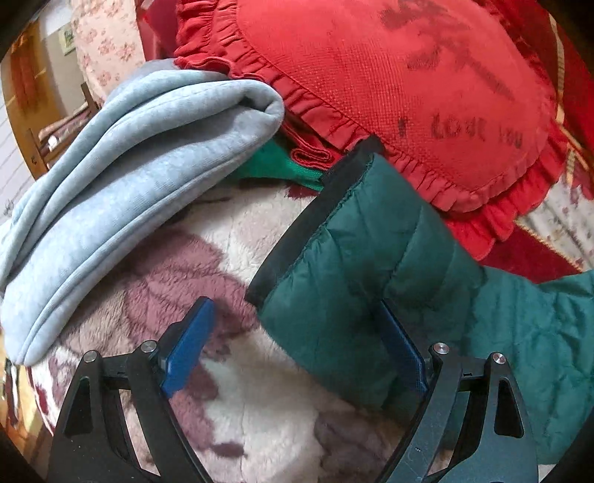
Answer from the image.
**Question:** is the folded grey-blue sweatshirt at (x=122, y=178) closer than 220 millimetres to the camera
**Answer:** yes

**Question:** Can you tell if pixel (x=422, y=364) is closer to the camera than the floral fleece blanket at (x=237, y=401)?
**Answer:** yes

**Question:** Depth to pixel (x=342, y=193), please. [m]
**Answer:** 0.095 metres

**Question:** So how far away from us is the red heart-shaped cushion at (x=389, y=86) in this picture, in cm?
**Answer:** 10.7 centimetres

